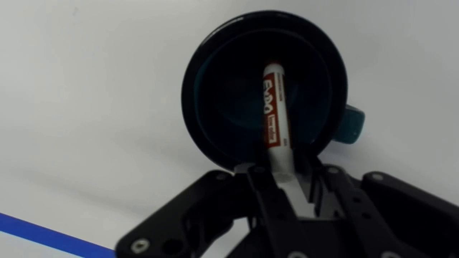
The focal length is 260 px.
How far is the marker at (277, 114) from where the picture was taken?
172 mm

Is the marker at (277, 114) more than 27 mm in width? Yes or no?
no

